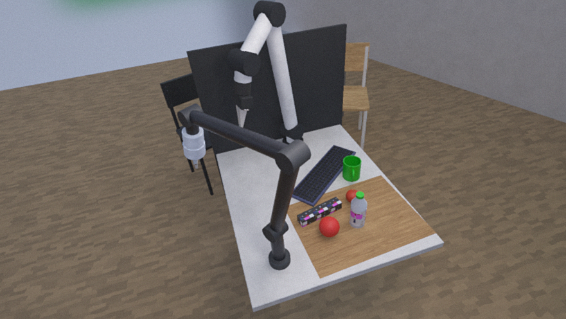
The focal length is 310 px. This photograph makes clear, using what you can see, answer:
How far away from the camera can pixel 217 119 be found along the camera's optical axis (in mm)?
948

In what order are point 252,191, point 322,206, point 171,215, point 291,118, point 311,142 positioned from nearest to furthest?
point 322,206
point 252,191
point 291,118
point 311,142
point 171,215

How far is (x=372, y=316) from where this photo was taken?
1.701 metres

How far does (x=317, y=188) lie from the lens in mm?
1416

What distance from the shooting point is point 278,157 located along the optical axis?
2.441 feet

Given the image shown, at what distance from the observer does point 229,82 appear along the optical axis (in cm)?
148.6

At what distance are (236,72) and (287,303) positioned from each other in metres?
1.323

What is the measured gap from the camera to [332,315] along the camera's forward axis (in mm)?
1720

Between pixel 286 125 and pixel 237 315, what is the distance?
1105mm

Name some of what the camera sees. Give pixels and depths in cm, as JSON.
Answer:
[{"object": "box", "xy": [318, 211], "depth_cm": 128.2}, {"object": "bottle", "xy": [358, 211], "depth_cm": 118.5}, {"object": "keyboard", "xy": [321, 176], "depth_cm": 147.7}, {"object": "mug", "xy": [350, 171], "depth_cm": 142.0}]

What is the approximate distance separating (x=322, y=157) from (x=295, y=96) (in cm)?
35.7

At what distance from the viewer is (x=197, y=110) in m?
1.034

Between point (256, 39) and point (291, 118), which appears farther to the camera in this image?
point (291, 118)

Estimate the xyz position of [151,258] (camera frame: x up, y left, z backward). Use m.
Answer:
(-0.665, 0.885, -2.102)

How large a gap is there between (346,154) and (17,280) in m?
2.274

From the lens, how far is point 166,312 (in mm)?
1803

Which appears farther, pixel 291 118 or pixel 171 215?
pixel 171 215

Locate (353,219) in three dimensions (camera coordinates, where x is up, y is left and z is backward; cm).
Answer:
(-23.7, -27.7, -122.8)
